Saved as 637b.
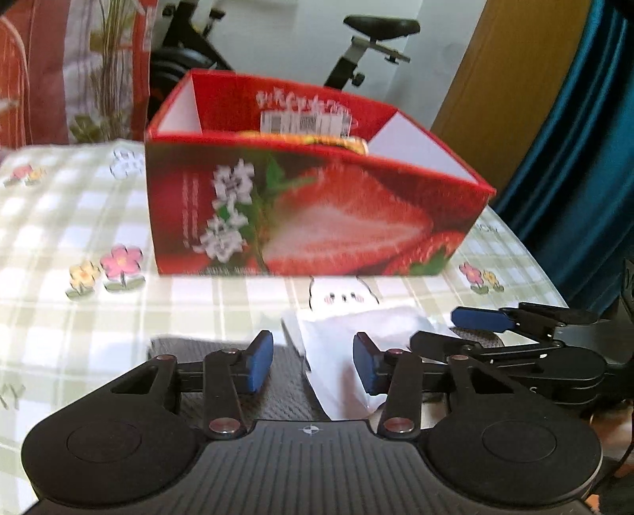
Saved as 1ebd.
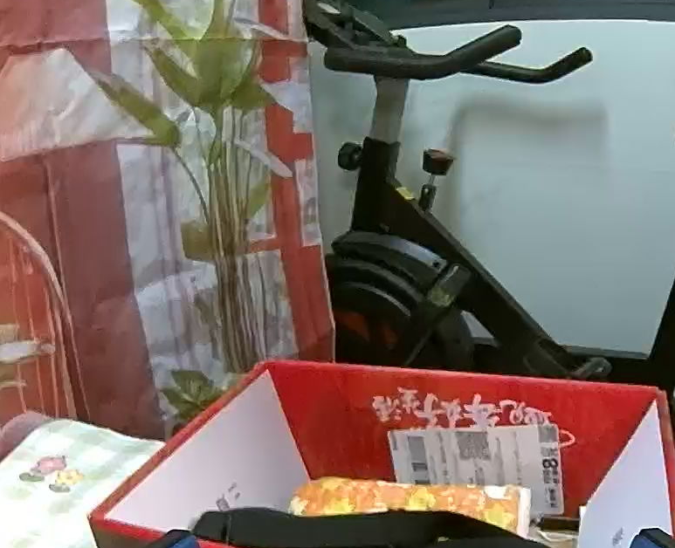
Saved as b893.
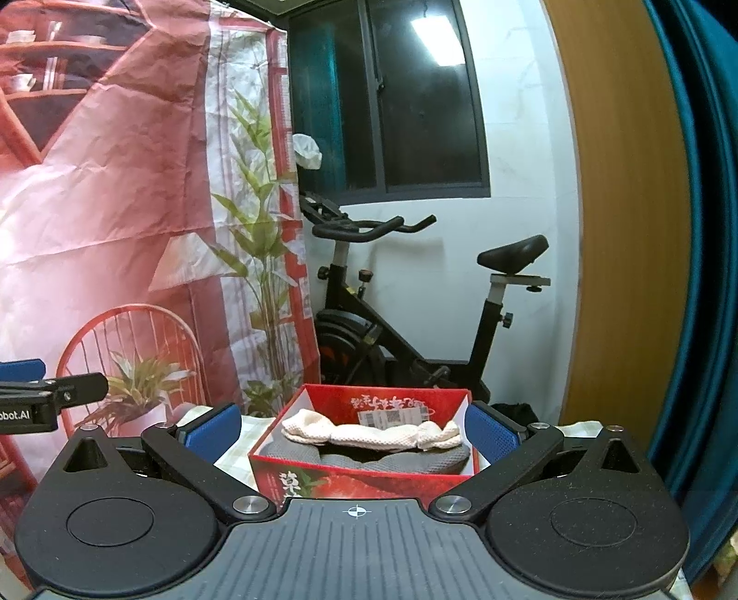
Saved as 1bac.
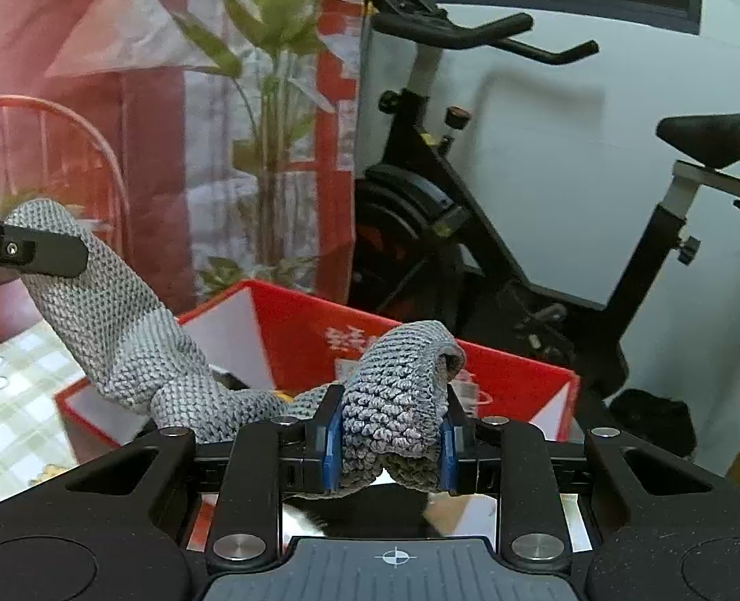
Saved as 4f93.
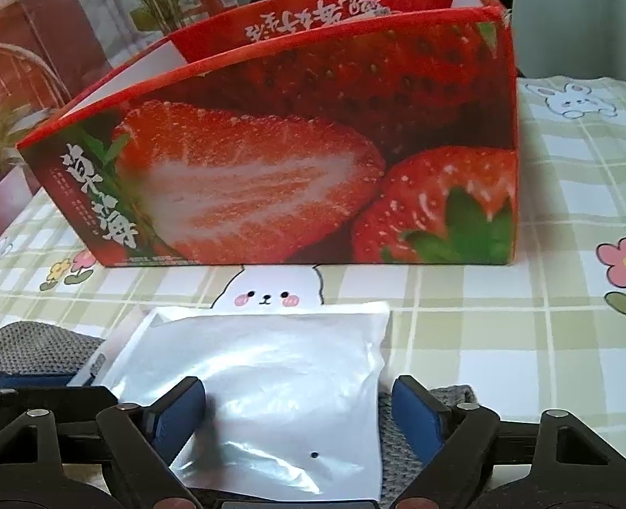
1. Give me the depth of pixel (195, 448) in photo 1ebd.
42 cm
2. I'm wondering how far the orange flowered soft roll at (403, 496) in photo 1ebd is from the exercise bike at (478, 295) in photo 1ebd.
77 cm
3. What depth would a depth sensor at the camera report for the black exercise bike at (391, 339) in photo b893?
129 cm
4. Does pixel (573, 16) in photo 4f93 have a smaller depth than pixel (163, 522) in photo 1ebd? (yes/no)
no
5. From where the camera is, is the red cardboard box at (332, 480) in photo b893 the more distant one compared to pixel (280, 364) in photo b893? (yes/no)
no
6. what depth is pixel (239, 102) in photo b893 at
85 cm
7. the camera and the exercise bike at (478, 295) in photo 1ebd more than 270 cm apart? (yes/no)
no
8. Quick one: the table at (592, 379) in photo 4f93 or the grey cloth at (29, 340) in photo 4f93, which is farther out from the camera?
the grey cloth
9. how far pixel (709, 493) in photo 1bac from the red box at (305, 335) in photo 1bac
42 cm
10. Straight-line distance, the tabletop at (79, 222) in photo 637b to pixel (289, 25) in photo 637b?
115 cm
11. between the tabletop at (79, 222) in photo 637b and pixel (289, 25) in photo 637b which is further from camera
pixel (289, 25) in photo 637b
